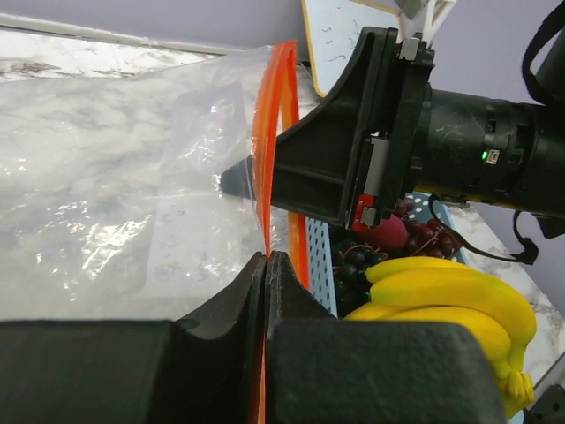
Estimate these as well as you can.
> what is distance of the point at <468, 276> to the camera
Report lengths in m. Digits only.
0.299
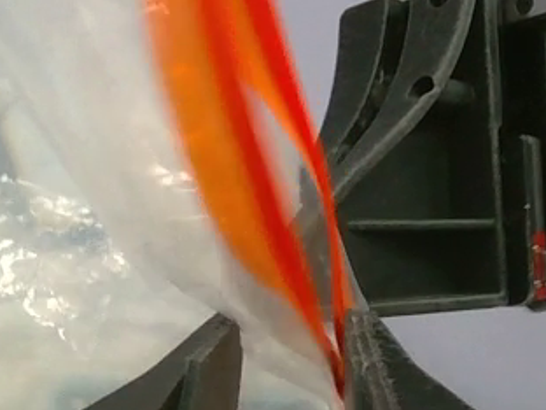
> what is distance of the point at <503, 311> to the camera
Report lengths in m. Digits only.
0.751
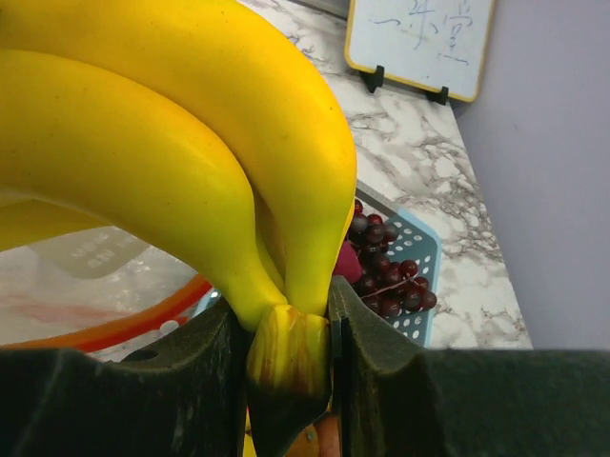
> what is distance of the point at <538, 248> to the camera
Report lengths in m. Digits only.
0.593
